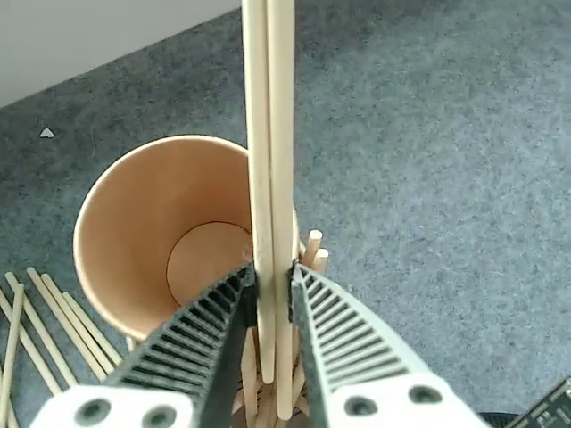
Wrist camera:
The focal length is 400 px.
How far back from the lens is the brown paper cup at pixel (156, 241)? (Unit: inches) 7.7 in
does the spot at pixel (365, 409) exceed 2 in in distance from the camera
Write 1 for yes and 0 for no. 1
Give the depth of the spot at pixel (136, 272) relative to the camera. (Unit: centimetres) 17.8 cm
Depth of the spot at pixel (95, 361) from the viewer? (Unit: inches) 11.4 in
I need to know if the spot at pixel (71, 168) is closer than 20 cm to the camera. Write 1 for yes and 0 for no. 0
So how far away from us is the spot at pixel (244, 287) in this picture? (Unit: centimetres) 11.9 cm
